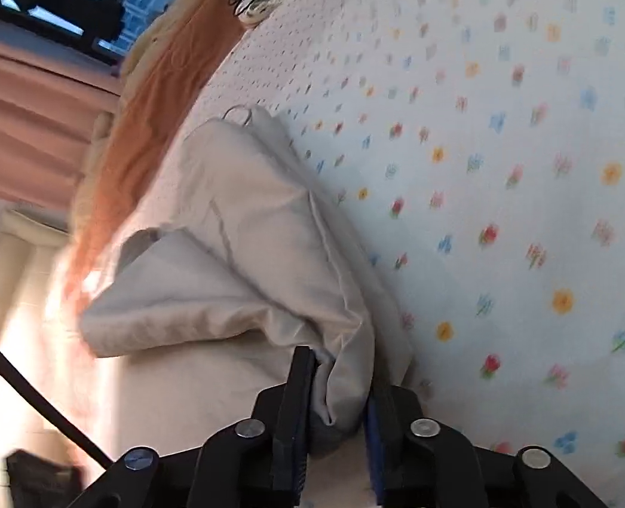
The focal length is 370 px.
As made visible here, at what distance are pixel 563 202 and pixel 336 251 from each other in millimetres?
93

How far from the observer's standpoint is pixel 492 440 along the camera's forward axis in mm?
106

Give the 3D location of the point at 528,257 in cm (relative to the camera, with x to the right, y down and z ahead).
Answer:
(7.7, 0.1, 11.8)

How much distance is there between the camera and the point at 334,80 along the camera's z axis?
0.916 ft

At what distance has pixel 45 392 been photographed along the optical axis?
4.010ft

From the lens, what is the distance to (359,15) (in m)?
0.296

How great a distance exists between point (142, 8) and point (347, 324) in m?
2.558

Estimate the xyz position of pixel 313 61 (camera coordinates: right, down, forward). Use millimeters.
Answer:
(-1, -187, 329)

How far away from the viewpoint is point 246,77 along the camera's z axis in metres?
0.500

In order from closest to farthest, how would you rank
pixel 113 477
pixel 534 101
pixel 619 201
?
pixel 113 477 < pixel 619 201 < pixel 534 101

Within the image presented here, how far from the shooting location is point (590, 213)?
0.103 meters

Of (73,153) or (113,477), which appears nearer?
(113,477)

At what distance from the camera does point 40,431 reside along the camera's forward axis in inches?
42.97

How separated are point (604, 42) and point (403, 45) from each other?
0.473ft

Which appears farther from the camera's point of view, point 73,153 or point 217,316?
point 73,153

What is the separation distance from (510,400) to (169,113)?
96.4 cm

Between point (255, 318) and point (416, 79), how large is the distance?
0.163 m

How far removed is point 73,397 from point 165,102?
3.267 ft

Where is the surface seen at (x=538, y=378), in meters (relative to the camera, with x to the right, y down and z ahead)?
(0.074, 0.041, 0.102)

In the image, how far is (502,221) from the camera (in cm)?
13.1

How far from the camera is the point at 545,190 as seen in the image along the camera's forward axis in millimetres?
119

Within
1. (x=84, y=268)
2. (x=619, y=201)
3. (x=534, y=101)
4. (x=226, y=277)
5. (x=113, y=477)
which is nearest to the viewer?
(x=113, y=477)

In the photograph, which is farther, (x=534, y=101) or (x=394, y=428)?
(x=534, y=101)
